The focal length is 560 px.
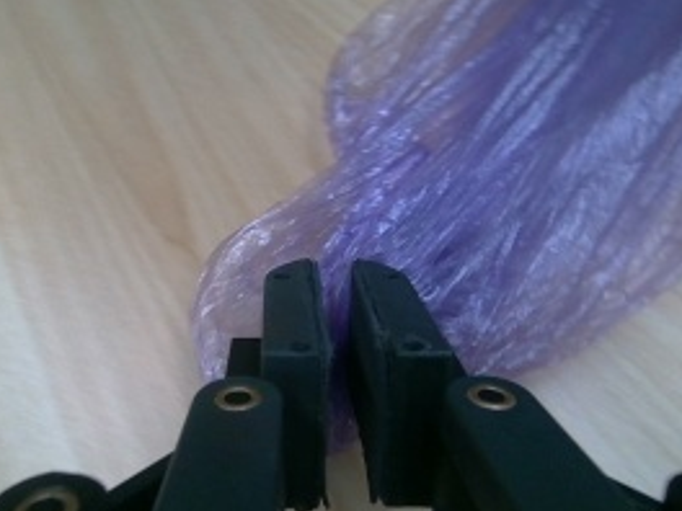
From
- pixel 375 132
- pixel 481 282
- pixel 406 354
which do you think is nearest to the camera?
pixel 406 354

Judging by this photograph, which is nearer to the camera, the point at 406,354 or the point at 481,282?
the point at 406,354

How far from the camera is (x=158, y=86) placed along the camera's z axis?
15.4cm

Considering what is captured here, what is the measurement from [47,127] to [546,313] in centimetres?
13.1

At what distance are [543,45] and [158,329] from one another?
118 millimetres

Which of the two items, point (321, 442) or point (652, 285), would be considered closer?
point (321, 442)

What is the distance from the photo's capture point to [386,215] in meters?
0.12

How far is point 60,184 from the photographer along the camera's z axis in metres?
0.14

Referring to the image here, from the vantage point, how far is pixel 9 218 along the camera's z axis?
13.0cm

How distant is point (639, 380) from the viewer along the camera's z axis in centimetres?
11.5

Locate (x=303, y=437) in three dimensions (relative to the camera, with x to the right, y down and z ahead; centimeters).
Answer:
(-0.5, 2.3, 7.2)

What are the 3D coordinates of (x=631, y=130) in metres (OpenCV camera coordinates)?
(0.064, -0.028, 0.132)

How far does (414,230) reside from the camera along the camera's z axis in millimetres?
112

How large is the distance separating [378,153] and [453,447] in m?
0.08

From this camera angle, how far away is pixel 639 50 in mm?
149

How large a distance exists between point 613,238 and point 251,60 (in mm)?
104

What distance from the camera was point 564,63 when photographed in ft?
0.47

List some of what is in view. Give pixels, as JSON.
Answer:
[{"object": "purple film", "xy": [512, 158]}]
